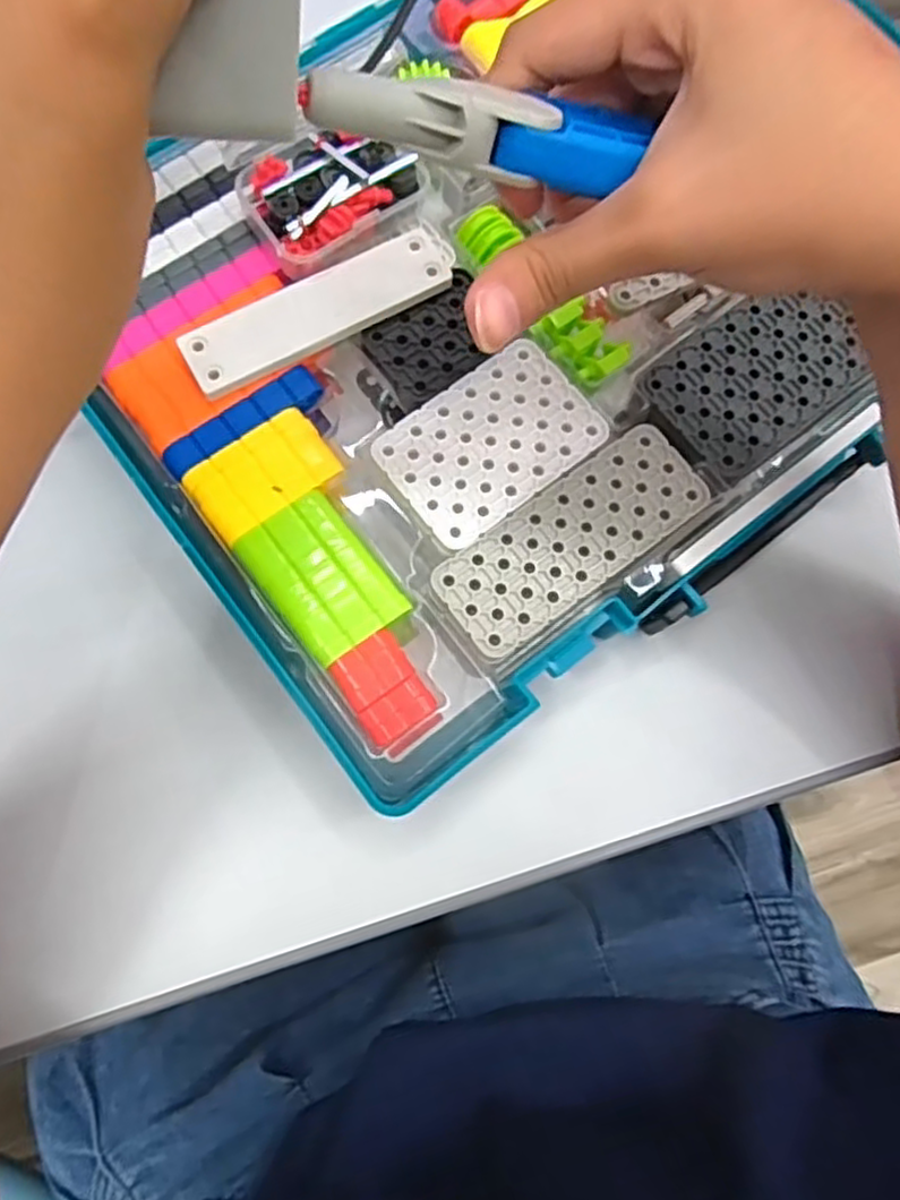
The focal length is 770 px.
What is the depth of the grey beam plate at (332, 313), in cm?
28.2
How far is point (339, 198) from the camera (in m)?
0.273
